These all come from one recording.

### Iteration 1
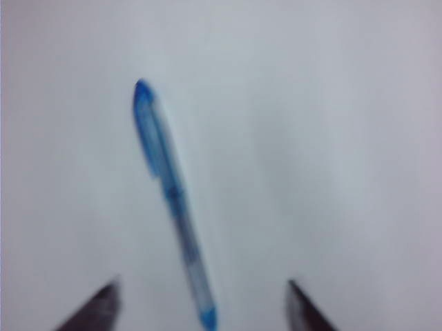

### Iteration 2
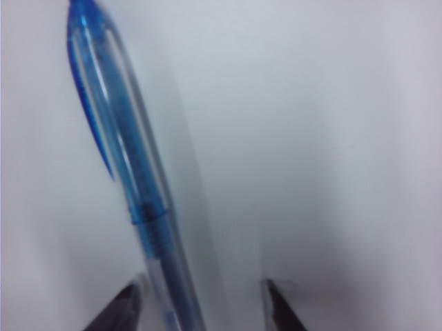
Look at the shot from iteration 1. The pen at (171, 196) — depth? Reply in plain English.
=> The picture puts the pen at (171, 196) at a depth of 18 centimeters.
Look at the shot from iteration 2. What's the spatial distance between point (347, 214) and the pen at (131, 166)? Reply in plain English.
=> Measured in 3D, the distance from point (347, 214) to the pen at (131, 166) is 7 centimeters.
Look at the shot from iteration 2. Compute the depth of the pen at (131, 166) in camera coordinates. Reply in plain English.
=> From the lens, the pen at (131, 166) is about 9 centimeters away.
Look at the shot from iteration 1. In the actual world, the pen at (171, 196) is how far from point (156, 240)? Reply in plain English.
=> As the crow flies, the pen at (171, 196) to point (156, 240) is 3 centimeters.
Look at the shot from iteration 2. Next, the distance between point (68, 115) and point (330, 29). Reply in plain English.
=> The Euclidean distance from point (68, 115) to point (330, 29) measures 8 centimeters.
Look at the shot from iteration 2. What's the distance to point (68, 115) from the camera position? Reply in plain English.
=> The distance between the lens and point (68, 115) is 10 centimeters.
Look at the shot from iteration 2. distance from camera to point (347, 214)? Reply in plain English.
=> The distance from the camera to point (347, 214) comes out to 10 centimeters.
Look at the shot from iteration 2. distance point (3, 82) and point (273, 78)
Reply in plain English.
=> Between point (3, 82) and point (273, 78), the distance is 9 centimeters.
